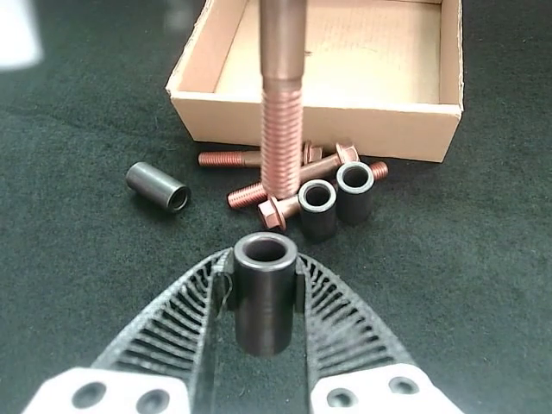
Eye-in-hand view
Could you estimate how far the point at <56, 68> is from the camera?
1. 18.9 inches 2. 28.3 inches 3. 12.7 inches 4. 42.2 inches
3
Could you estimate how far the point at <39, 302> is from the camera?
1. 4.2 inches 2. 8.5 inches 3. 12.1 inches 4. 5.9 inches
2
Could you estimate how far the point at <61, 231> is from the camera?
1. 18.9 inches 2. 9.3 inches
2
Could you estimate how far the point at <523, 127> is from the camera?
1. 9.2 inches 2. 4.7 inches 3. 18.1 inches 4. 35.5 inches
1
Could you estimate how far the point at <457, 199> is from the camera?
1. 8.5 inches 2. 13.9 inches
1
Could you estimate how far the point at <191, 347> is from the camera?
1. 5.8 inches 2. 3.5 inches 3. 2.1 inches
2
